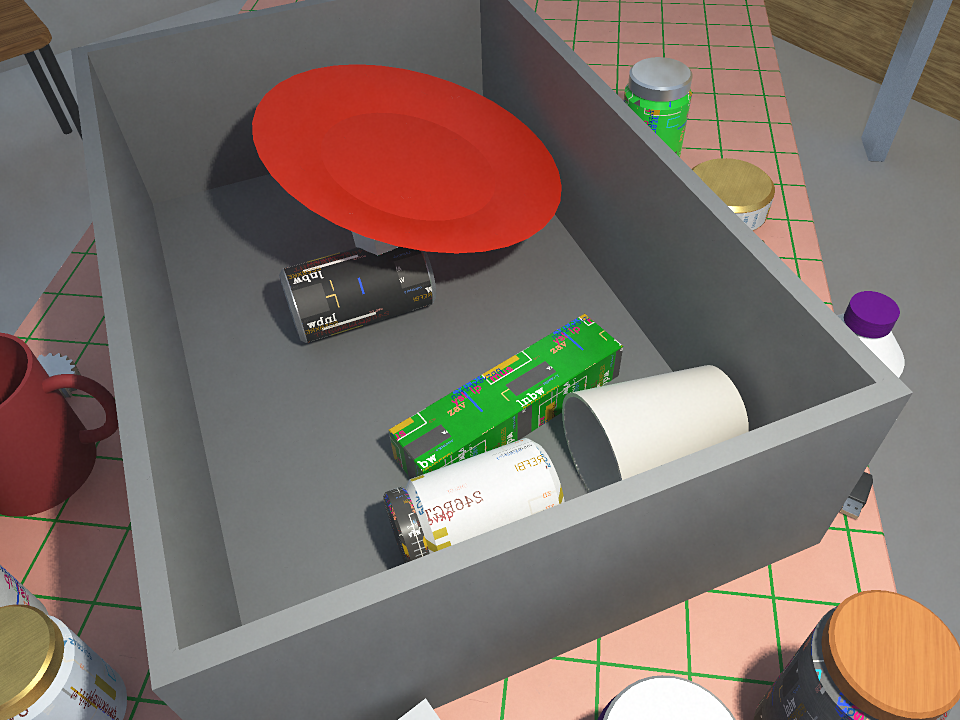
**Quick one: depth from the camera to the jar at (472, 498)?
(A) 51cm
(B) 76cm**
A

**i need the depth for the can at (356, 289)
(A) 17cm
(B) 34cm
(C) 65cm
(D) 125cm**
C

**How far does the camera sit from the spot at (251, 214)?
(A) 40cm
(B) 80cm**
B

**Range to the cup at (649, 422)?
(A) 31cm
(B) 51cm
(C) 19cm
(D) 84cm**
B

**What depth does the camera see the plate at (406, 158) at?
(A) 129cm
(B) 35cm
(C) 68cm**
C

